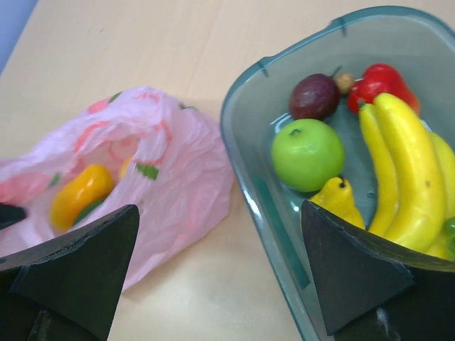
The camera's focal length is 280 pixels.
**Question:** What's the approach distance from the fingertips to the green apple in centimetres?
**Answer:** 12.1cm.

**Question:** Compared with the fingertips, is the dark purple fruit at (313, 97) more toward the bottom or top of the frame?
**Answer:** Top.

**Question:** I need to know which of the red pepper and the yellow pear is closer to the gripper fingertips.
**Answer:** The yellow pear.

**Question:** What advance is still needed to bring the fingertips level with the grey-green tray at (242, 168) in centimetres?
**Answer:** 11.9cm.

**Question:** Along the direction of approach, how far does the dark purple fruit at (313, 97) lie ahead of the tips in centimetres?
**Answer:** 19.6cm.

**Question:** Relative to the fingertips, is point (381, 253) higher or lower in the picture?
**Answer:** Lower.

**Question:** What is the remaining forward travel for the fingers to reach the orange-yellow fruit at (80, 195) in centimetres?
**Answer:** 10.7cm.

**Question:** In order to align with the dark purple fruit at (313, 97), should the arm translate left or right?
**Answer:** Right.

